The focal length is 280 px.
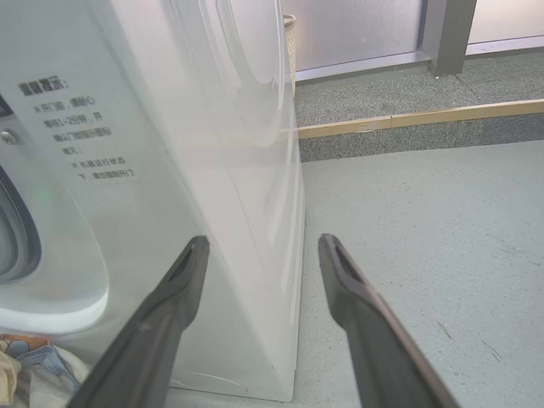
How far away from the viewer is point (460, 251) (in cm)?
50.9

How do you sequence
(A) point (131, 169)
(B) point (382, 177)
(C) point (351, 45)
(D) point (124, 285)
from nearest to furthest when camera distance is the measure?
(A) point (131, 169) < (D) point (124, 285) < (B) point (382, 177) < (C) point (351, 45)

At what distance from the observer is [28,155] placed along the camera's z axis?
141mm

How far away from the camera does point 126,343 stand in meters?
0.064

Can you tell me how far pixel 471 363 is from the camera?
0.383 metres

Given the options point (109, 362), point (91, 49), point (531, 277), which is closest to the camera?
point (109, 362)

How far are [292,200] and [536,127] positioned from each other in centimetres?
67.0

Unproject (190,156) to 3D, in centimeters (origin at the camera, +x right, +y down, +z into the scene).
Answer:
(-3.6, -2.1, 12.3)

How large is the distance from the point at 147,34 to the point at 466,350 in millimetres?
513

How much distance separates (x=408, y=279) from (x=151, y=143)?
50.0 centimetres

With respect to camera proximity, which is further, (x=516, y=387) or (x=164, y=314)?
(x=516, y=387)

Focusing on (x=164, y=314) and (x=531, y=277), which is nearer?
(x=164, y=314)

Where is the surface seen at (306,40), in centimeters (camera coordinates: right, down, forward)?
(10.5, -50.6, 86.0)

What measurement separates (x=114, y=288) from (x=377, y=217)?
527 mm

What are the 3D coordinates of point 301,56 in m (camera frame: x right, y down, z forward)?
(0.093, -0.470, 0.891)

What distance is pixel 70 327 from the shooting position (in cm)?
27.3

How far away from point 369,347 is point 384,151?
741 millimetres

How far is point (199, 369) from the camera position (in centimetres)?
31.0

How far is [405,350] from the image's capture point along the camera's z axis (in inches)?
2.48

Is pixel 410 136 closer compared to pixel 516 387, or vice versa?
pixel 516 387

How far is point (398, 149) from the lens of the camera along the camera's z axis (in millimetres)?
733

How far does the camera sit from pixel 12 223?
7.26 inches

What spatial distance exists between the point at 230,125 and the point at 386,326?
144 millimetres
